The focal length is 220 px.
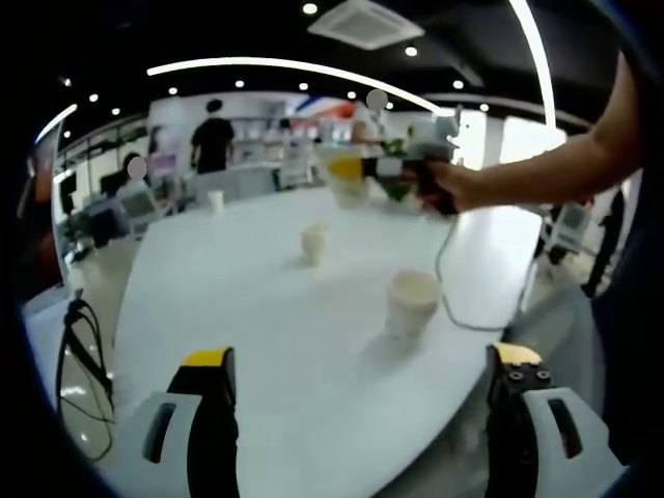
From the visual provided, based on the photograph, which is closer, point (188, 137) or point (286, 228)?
point (286, 228)

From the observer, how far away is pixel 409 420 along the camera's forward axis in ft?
0.70

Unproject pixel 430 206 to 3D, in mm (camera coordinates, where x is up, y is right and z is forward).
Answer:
(80, 126, 342)

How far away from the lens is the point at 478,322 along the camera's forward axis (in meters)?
0.37

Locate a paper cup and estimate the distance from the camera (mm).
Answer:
(349, 190), 320 mm

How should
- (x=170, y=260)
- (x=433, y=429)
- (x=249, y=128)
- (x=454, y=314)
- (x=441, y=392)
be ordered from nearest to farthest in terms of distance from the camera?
1. (x=433, y=429)
2. (x=441, y=392)
3. (x=454, y=314)
4. (x=170, y=260)
5. (x=249, y=128)

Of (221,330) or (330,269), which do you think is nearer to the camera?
(221,330)

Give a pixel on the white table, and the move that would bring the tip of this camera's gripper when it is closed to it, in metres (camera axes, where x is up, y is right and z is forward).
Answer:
(259, 311), offset (-0.053, -0.170, 0.251)

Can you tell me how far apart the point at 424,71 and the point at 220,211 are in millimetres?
5918

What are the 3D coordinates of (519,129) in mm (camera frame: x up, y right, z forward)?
(3236, 4241, 3757)

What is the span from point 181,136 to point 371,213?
549.2 centimetres

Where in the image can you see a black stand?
(83, 358)

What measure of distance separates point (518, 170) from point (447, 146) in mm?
113

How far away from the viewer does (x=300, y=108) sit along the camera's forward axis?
523.9 cm

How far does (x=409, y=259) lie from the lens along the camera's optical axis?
593 mm

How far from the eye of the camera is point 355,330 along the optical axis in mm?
356

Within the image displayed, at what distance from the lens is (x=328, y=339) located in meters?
0.33

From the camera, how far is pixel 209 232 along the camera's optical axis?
27.01 inches

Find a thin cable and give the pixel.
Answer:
(448,307)

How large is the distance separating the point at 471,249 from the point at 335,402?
65.8 centimetres

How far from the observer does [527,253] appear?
2.287 feet
